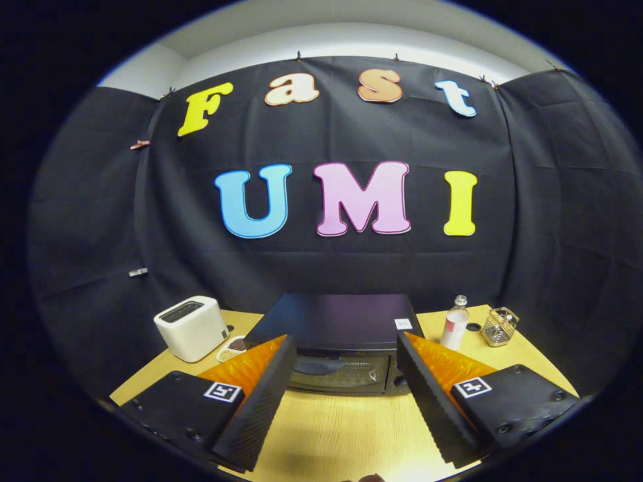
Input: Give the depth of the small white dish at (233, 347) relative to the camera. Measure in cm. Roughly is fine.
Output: around 53 centimetres
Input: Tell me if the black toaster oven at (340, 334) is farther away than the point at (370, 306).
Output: nope
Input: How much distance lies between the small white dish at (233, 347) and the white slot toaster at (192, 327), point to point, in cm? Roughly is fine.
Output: around 14 centimetres
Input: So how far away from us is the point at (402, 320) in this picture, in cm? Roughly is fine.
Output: around 36 centimetres
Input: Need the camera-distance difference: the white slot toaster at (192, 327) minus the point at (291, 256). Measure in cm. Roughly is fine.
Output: around -37 centimetres
